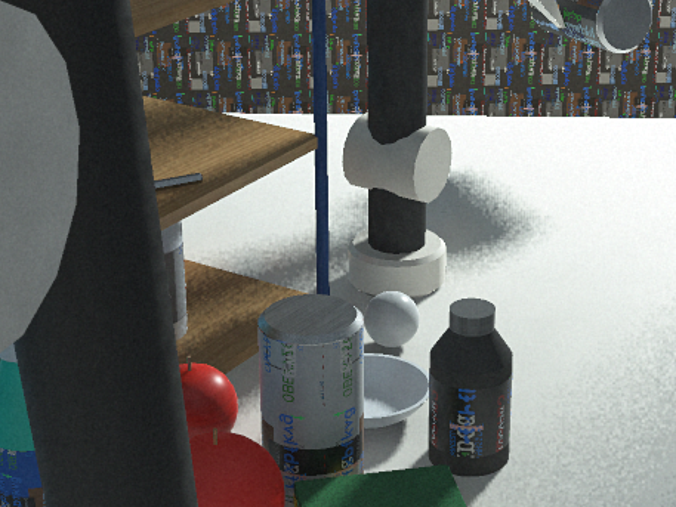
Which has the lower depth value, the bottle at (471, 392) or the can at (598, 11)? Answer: The bottle
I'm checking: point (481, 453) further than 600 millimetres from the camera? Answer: Yes
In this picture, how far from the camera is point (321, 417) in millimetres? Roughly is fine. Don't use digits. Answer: Nine hundred eighty-four millimetres
